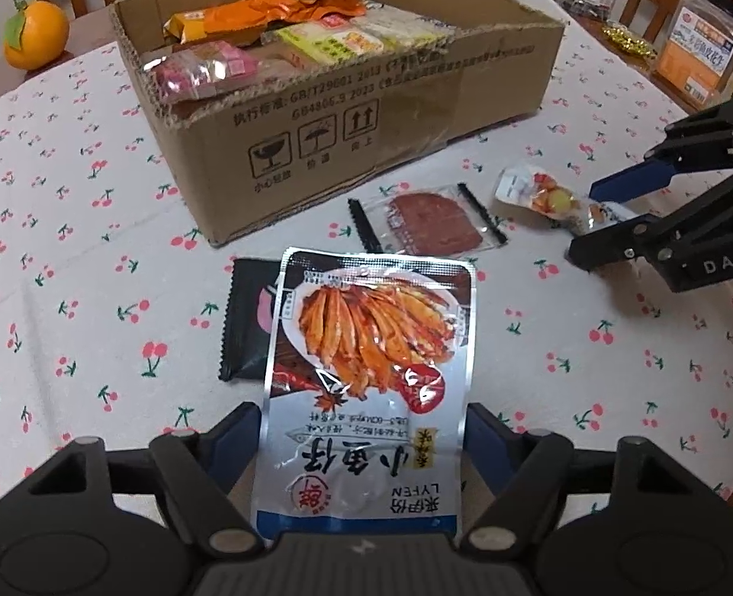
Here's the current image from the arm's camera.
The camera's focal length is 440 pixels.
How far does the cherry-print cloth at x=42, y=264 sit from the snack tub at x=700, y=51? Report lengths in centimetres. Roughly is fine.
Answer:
It's about 60 cm.
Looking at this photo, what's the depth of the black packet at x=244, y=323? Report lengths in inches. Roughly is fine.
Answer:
Estimated at 7 in.
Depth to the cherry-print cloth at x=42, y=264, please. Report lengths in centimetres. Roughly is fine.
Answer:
Depth: 20 cm.
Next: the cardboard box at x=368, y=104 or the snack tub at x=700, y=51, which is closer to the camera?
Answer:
It's the cardboard box.
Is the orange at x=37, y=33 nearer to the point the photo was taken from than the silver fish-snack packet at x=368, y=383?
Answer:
no
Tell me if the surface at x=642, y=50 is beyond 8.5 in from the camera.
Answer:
yes
